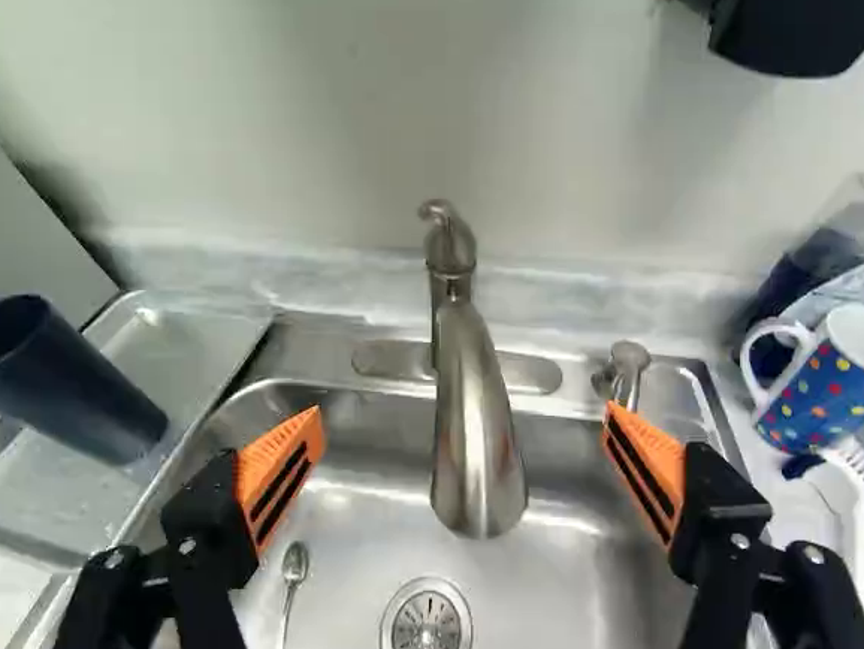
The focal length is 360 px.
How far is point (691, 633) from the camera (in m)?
0.08
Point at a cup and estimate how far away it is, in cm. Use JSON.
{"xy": [857, 367], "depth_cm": 27.3}
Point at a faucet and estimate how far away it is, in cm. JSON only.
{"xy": [479, 486], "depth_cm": 17.2}
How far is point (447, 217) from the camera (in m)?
0.29
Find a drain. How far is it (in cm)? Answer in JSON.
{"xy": [425, 625], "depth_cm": 44.9}
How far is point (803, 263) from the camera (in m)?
0.32
